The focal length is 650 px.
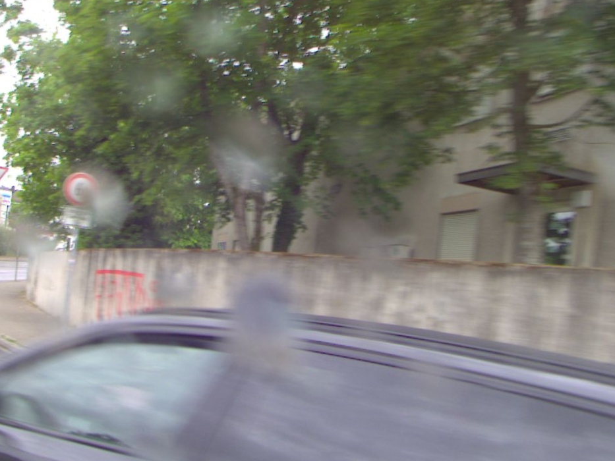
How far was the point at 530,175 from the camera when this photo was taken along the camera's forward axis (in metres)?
10.2

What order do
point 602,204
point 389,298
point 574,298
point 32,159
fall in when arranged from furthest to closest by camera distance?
1. point 32,159
2. point 602,204
3. point 389,298
4. point 574,298

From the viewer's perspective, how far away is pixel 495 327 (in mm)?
7995

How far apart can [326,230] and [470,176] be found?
28.8 ft

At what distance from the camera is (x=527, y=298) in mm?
7839

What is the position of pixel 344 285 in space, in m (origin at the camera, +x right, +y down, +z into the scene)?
(0.49, 0.74, 9.20)

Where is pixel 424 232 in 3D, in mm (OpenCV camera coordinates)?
(2935, 86, 17547)

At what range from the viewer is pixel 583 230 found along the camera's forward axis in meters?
13.3

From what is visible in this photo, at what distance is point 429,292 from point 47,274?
552 inches

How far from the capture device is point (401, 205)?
1721 centimetres

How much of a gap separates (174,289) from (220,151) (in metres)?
3.61

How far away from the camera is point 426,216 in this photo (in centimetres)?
1757

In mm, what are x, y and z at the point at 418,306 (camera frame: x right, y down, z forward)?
(1378, 947, 8535)

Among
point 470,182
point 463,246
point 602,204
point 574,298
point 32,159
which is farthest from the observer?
point 32,159

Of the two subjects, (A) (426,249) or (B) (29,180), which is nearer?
(A) (426,249)

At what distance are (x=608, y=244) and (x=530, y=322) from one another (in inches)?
228

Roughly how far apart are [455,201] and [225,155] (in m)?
5.75

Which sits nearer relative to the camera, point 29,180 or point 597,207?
point 597,207

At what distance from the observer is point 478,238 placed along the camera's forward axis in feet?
51.7

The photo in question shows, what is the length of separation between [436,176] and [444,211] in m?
1.08

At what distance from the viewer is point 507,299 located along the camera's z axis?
798 cm

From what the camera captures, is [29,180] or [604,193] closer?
[604,193]

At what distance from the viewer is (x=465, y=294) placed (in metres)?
8.25
